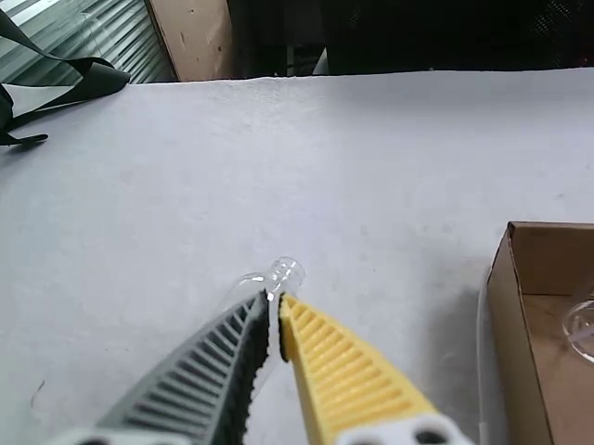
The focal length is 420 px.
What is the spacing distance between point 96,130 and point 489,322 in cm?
44.1

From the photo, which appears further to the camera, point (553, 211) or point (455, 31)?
point (455, 31)

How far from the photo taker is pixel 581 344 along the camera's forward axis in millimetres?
241

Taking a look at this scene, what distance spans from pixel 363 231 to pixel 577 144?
21.8 centimetres

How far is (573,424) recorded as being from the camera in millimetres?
213

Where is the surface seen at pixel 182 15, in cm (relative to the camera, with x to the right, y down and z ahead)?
(-30.3, -55.5, 111.3)

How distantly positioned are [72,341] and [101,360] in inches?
1.13

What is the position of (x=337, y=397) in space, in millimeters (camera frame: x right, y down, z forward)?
(9, 39, 94)

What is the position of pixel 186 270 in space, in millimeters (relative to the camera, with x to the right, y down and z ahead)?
(-82, 34, 311)

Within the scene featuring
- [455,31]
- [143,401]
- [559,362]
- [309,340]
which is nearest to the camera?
[143,401]

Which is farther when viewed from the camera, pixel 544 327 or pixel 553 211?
pixel 553 211

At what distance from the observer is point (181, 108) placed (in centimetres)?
48.8

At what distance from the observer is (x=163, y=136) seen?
1.473 feet

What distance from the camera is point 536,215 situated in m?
0.31

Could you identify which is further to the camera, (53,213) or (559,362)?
(53,213)

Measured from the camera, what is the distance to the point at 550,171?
34.8 cm

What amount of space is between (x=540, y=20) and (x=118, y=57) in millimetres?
915

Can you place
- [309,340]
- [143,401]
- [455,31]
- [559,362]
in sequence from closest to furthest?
1. [143,401]
2. [309,340]
3. [559,362]
4. [455,31]

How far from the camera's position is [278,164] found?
391 millimetres

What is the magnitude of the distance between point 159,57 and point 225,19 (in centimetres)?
28.7

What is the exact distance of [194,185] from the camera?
38.1cm

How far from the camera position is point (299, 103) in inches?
18.41

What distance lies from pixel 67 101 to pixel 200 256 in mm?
348
